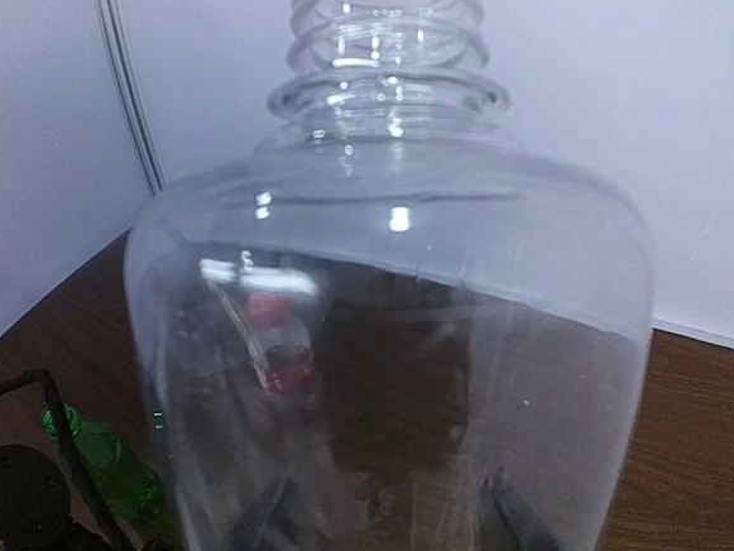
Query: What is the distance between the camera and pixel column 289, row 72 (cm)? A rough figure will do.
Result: 55 cm.
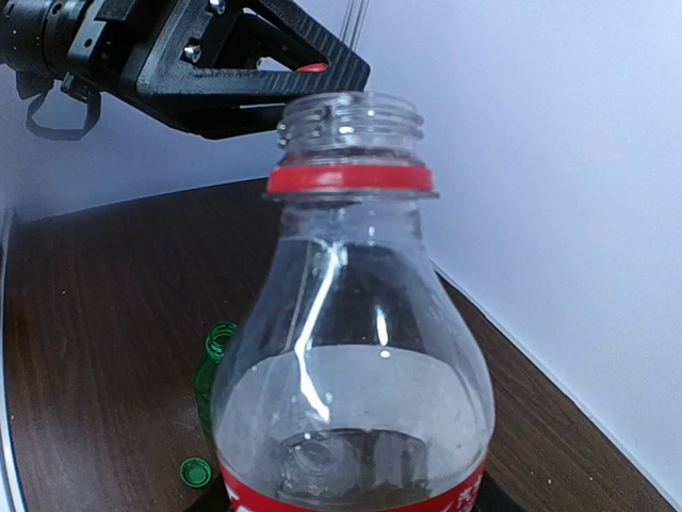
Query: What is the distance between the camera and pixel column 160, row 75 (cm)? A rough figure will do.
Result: 10 cm.
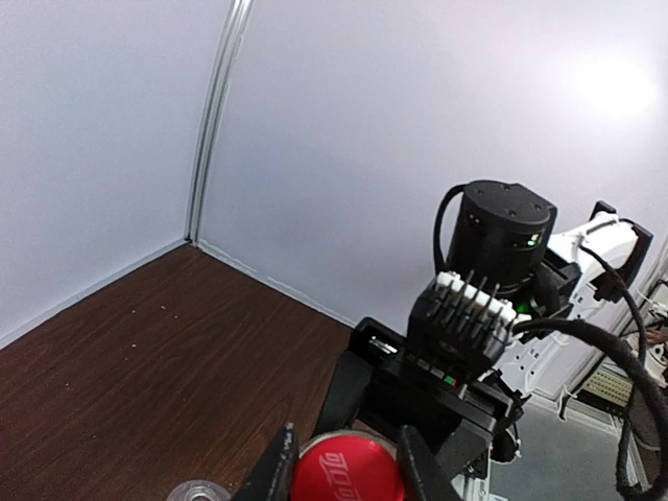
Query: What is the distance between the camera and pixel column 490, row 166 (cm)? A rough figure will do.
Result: 59 cm.
